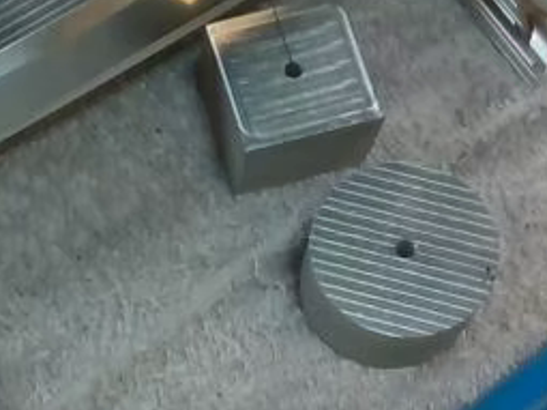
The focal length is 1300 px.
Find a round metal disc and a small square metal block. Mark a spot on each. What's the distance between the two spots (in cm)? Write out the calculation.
Round metal disc: at (402, 260), depth ≈ 34.2 cm
Small square metal block: at (288, 89), depth ≈ 35.5 cm
Difference across the image ≈ 5.5 cm
Depth difference = 35.5 - 34.2 = 1.3 cm
Total distance = sqrt(difference across the image^2 + depth difference^2) = sqrt(5.5^2 + 1.3^2) = 5.7 cm
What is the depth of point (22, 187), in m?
0.381
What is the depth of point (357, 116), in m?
0.352
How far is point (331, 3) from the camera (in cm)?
39.5
